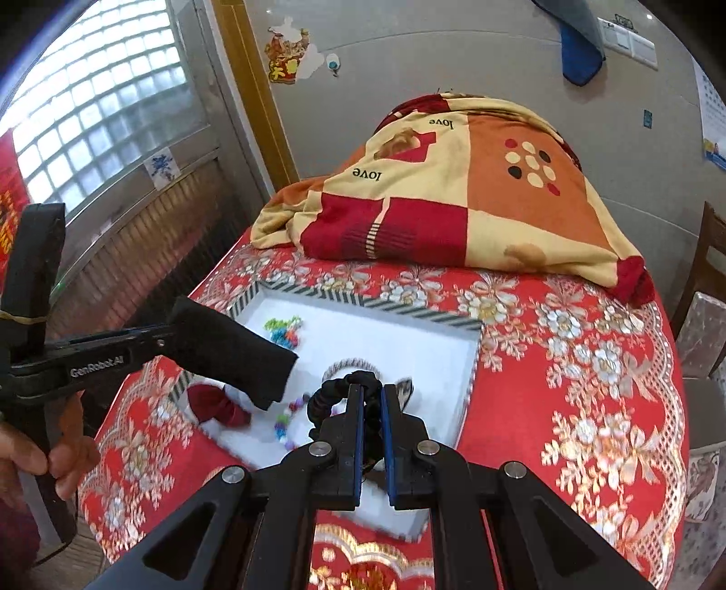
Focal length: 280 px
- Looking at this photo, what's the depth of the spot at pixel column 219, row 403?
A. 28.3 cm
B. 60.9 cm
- A
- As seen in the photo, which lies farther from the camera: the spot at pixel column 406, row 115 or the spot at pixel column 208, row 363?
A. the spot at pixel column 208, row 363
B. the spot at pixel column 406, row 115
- B
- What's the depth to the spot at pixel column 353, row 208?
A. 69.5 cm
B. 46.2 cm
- B
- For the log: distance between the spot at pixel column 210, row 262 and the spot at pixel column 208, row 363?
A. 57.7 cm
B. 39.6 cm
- A
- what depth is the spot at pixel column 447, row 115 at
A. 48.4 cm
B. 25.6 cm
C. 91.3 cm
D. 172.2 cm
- A
